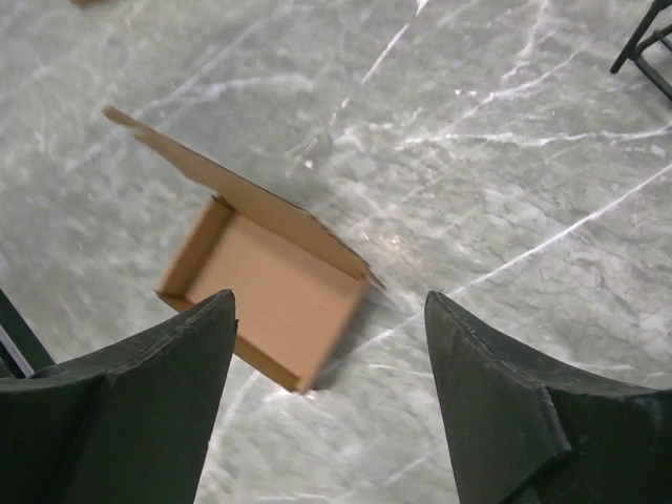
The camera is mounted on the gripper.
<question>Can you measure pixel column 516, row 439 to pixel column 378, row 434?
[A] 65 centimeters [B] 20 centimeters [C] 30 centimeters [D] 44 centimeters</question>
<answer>B</answer>
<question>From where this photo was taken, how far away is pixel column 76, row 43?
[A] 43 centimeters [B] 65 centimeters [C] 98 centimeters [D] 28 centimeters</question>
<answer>A</answer>
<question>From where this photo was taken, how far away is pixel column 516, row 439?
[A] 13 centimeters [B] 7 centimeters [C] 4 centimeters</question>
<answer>B</answer>
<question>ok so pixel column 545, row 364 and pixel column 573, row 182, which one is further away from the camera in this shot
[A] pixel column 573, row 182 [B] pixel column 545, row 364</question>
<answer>A</answer>
